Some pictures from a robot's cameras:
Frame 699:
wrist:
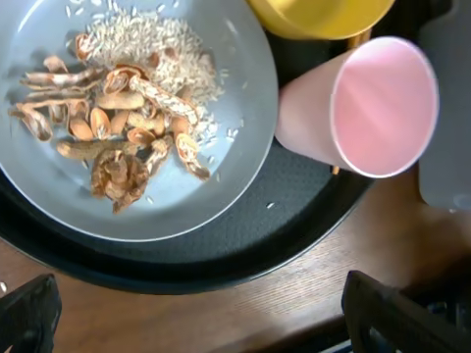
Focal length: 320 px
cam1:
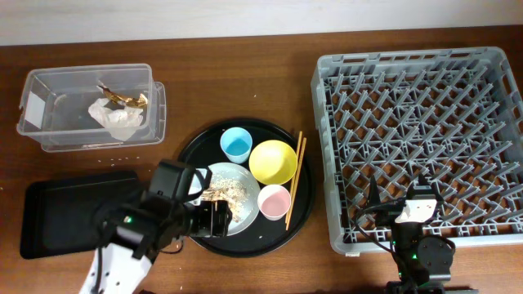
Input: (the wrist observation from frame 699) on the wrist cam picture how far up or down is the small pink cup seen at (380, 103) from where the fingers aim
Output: 2.2 centimeters up
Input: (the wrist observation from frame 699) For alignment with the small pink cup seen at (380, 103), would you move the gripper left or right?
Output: Right
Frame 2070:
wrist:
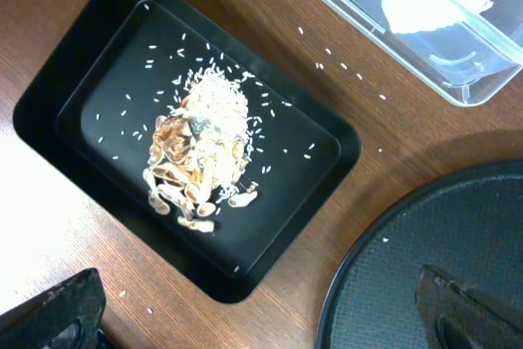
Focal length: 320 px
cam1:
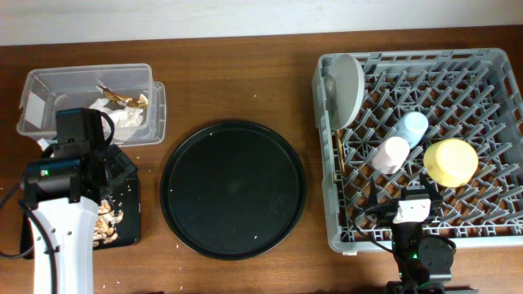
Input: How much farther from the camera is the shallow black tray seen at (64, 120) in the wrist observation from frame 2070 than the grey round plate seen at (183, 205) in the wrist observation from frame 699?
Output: 9.7 centimeters
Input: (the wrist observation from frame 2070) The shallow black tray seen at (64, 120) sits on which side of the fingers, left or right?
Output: Left
